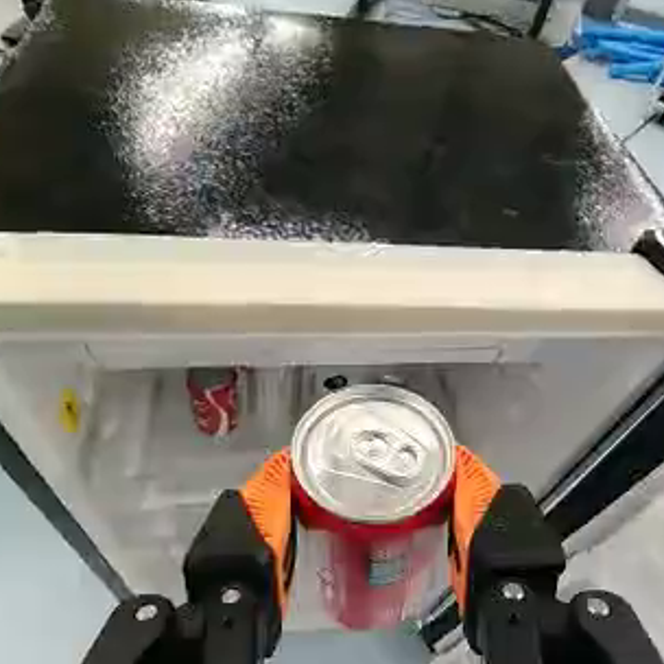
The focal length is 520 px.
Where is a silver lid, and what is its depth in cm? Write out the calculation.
Position in the image: (374, 446)
Edges: (293, 454), (453, 454)
Size in the image = 453 - 293 = 160 px
True size ≈ 5.3 cm
Depth = focal length × true size / size in the image = 520 × 5.3 / 160 = 17.2 cm
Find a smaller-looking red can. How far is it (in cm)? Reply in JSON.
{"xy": [212, 389], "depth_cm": 57.9}
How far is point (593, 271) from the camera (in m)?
0.317
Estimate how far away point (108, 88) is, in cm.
36.6
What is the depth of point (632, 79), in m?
2.731
